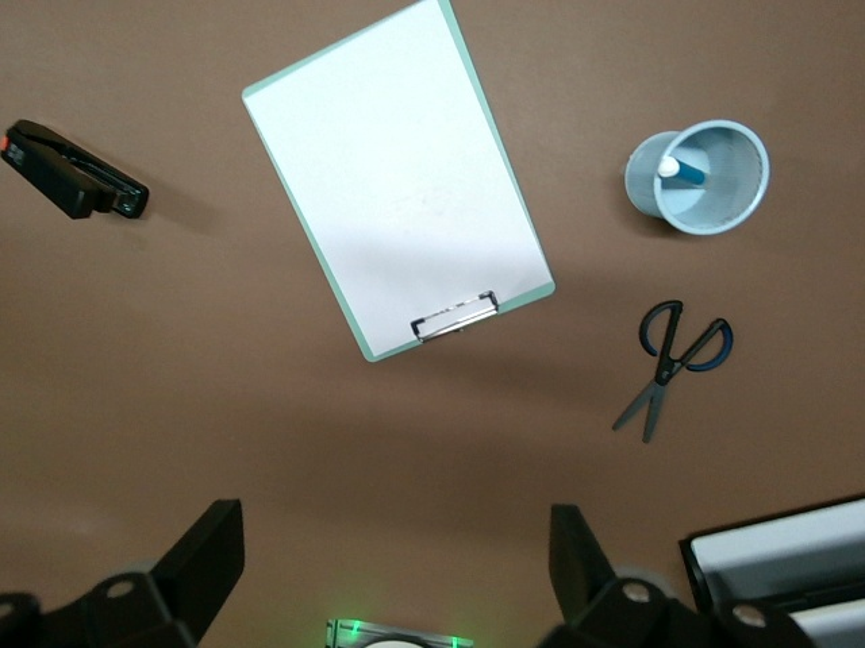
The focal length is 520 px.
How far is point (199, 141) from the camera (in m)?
0.535
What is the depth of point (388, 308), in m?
0.567
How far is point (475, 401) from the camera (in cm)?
59.1
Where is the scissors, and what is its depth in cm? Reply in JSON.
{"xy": [672, 361], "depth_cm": 55.7}
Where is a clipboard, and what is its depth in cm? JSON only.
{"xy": [400, 184], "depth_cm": 53.1}
